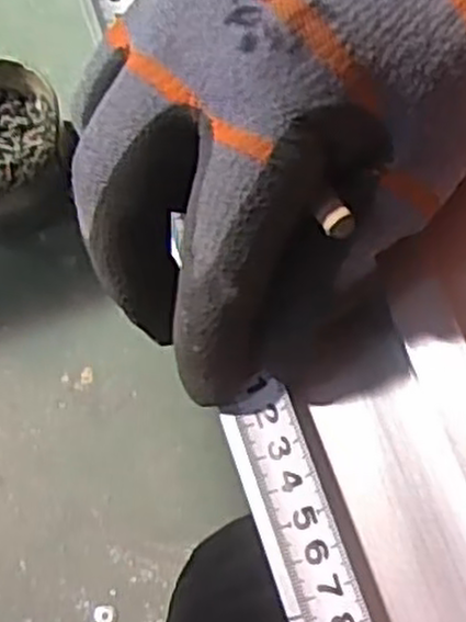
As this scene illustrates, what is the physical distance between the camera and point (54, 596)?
2.451 feet

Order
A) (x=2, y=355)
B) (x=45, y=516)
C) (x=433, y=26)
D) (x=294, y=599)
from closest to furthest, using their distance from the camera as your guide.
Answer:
(x=433, y=26) → (x=294, y=599) → (x=45, y=516) → (x=2, y=355)

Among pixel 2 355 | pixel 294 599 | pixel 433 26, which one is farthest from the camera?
pixel 2 355

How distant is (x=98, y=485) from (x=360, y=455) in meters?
0.602

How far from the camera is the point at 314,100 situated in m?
0.180

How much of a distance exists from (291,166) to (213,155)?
0.018 metres

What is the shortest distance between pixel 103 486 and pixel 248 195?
2.108 ft

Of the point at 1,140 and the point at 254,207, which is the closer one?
the point at 254,207

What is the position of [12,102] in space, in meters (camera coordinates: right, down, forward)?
(-0.237, -0.223, 0.948)

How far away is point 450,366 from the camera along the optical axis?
0.711 feet

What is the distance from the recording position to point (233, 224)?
190 millimetres

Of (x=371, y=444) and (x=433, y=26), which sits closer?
(x=433, y=26)

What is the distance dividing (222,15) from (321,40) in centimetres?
2.3

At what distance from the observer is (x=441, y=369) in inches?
8.53

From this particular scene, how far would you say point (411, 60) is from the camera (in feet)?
0.600

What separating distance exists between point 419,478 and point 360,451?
1.8 cm

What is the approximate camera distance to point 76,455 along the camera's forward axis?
31.67 inches

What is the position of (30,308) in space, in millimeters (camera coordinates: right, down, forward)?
(-214, 0, 901)

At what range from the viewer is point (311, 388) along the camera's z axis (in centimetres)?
22.8

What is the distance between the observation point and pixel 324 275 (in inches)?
8.47

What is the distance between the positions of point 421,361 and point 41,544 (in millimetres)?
631

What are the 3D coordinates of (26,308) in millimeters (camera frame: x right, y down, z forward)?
(-218, 0, 902)

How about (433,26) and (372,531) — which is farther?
(372,531)
